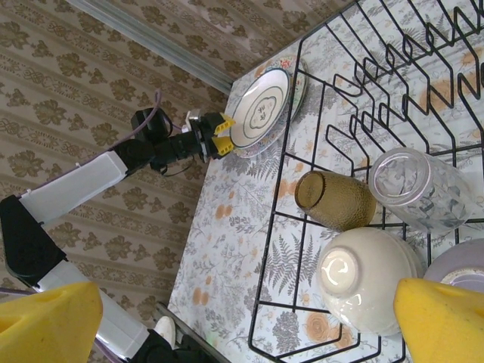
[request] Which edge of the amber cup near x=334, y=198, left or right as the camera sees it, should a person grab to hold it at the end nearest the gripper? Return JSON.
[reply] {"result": "left"}
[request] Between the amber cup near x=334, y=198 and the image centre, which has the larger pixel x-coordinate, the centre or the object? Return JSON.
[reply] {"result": "the object"}
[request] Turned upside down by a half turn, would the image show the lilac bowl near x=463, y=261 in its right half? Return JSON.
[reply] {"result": "no"}
